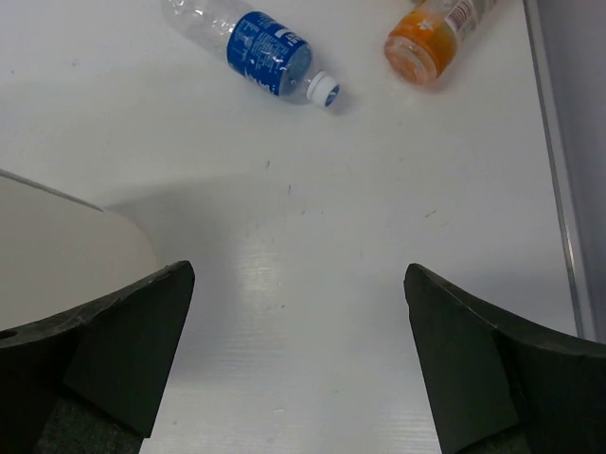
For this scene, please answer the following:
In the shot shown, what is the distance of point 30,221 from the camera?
0.246 m

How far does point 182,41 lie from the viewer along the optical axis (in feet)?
1.428

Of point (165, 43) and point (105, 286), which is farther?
point (165, 43)

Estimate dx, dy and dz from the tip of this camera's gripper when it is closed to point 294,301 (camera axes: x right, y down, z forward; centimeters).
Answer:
(-1.2, 5.9, 23.0)

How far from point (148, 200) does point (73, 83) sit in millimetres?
181

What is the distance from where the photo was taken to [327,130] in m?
0.402

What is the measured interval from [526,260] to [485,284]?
1.86 inches

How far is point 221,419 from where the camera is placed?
370 mm

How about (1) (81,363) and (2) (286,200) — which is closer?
(1) (81,363)

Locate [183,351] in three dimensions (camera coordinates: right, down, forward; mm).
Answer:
(-133, 132, 383)

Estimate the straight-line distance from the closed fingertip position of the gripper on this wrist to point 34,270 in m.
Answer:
0.193

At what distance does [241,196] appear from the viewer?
40.1cm

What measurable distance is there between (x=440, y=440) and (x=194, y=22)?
0.440 m

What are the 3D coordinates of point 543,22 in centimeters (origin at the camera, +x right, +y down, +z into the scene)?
(25.7, -22.4, 40.7)

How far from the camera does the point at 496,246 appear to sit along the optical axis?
1.204 ft

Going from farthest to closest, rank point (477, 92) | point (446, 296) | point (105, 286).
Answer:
1. point (477, 92)
2. point (105, 286)
3. point (446, 296)

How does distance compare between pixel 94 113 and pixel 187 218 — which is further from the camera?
pixel 94 113

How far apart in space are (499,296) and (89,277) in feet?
1.202

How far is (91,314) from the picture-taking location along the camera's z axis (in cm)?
9.0

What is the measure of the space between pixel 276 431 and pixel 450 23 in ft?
1.391

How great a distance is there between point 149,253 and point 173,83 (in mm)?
198

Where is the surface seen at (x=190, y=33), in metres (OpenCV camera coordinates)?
(-0.136, -0.216, 0.416)

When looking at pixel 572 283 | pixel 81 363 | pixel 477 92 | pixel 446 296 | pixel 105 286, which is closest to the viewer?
pixel 81 363

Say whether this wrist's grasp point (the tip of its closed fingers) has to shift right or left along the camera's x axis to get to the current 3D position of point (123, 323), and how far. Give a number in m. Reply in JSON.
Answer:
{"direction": "left", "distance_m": 0.044}

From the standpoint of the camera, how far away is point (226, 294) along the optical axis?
387mm

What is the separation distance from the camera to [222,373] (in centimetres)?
37.6

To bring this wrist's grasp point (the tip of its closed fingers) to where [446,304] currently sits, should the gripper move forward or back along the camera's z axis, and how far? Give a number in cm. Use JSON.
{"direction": "back", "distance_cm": 4.6}
